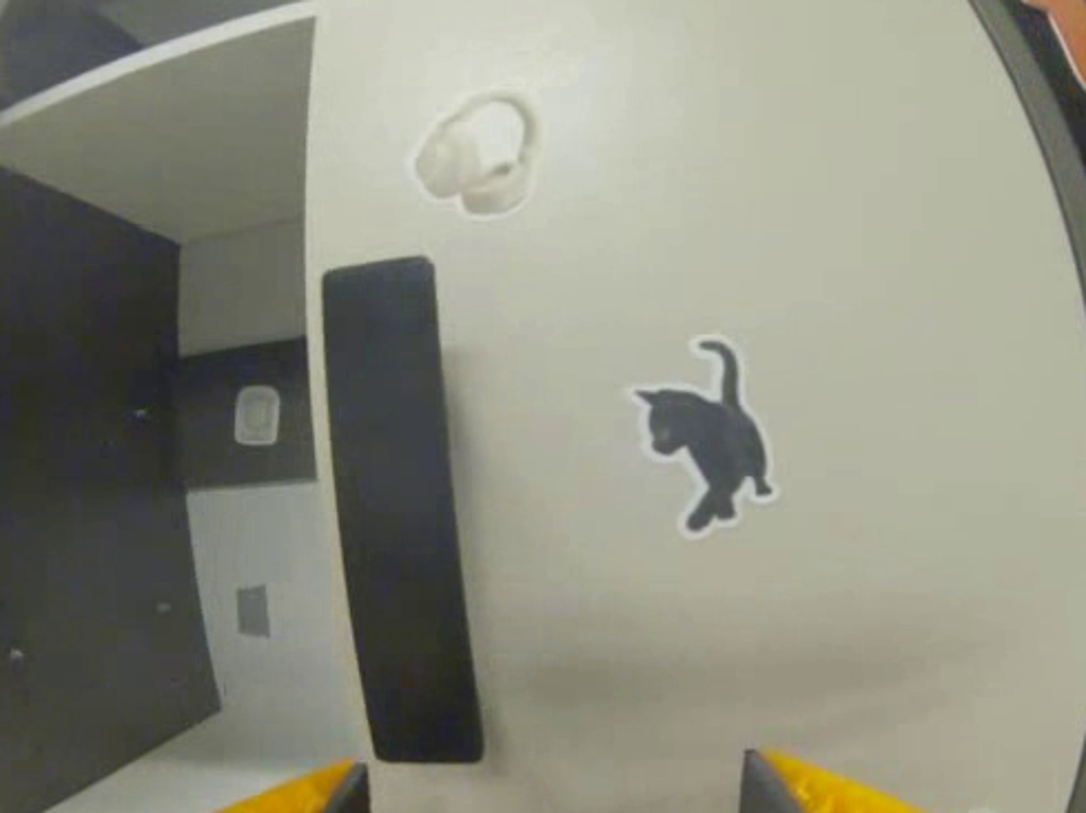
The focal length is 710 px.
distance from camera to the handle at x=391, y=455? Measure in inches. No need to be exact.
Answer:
About 6 inches.
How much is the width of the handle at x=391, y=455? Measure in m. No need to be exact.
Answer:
I'd put it at 0.03 metres.
